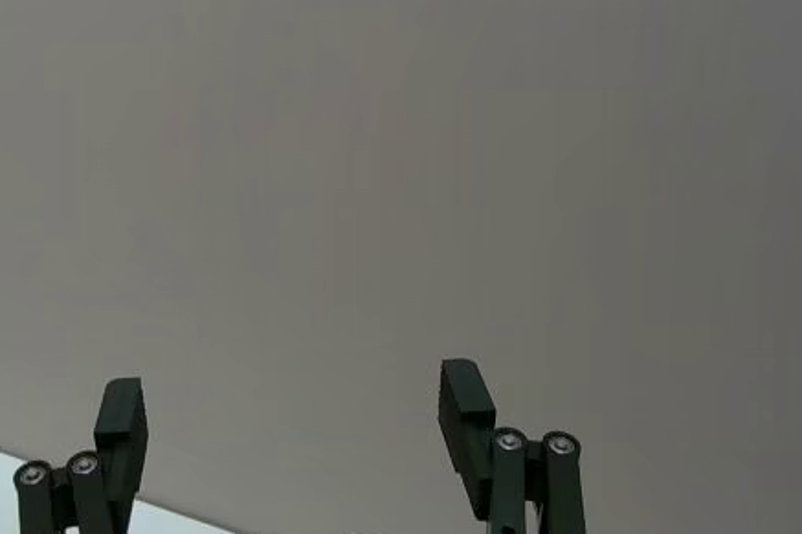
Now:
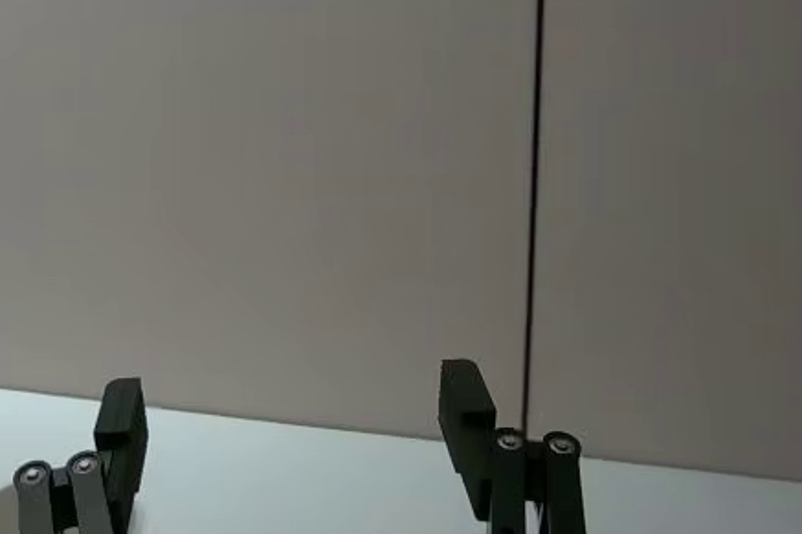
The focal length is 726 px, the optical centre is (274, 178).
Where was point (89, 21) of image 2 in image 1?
[329, 17]
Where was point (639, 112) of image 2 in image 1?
out of view
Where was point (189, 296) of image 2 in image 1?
[392, 444]
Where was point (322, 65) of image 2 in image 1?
[717, 138]
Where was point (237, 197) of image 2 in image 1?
[508, 319]
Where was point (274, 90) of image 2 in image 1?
[616, 167]
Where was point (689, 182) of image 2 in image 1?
out of view
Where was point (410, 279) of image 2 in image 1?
[787, 510]
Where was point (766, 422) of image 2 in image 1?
out of view
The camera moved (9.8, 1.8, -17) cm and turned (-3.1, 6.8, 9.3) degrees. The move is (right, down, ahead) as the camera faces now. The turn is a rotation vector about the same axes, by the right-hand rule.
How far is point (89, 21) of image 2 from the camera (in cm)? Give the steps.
Same point in image 1: (329, 17)
Lens distortion: small
Without the rotation = (329, 17) rotated by (3.1, -6.8, -9.3) degrees = (213, -25)
Parallax in x = 213 - 89 = 124 px
Pixels from centre = 213 - 274 = -61 px
Depth = (focal length * move right - pixels from centre * move ahead) / parallax = (726 * 9.8 - (-61) * (-17)) / 124 = (7114.8 - 1037) / 124 = 6077.8 / 124 = 49.0 cm
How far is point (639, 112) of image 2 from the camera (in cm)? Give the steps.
Same point in image 1: out of view, so can't triangulate
Depth ≈ 41.8 cm
